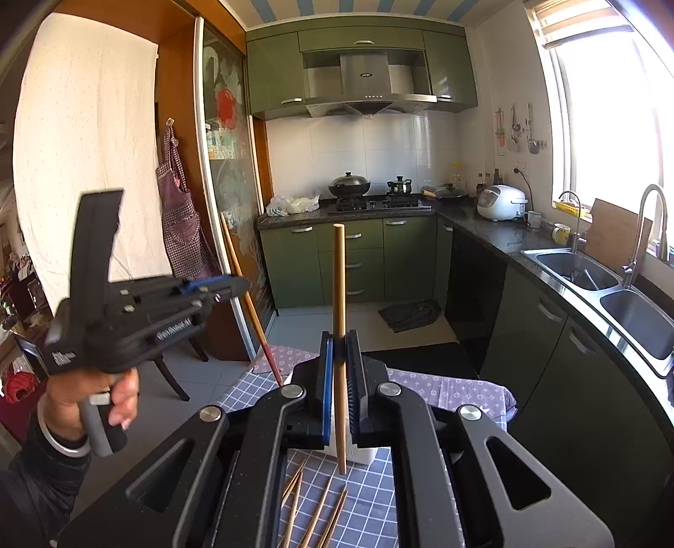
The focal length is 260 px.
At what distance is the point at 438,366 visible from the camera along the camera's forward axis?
1397 millimetres

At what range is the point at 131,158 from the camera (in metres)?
0.837

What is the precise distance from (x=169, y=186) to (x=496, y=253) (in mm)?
1583

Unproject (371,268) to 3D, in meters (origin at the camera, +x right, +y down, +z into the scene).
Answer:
(0.269, -0.073, 1.894)

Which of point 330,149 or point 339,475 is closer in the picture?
point 339,475

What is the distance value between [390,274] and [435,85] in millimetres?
1515

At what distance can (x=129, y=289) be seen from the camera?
6.36 inches

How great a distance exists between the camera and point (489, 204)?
4.309ft

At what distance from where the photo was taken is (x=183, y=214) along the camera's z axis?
111.5 cm

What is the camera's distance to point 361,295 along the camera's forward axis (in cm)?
200.5

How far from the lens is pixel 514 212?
1260 millimetres

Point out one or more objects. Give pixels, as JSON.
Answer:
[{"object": "pale chopstick", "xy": [340, 287]}]

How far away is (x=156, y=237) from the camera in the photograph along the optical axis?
3.534ft

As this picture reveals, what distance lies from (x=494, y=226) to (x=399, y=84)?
1492mm

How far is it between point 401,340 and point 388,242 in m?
0.688

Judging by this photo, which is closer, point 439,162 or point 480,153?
point 480,153

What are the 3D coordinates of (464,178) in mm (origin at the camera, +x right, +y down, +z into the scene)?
(1113, -853, 1919)
